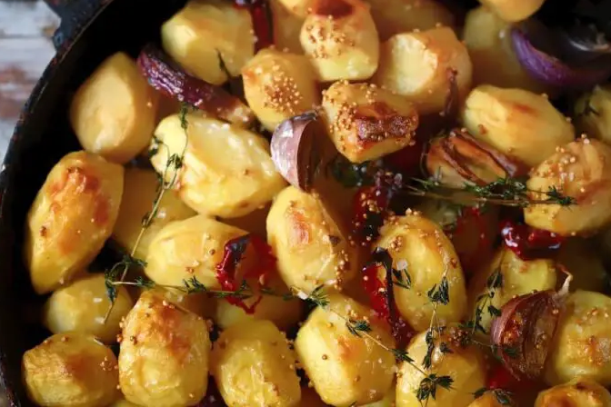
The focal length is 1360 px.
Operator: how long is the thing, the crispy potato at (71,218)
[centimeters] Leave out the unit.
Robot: 6.0
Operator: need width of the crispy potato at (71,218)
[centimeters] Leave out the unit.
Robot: 3.4
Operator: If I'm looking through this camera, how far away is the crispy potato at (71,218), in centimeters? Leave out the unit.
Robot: 54.1
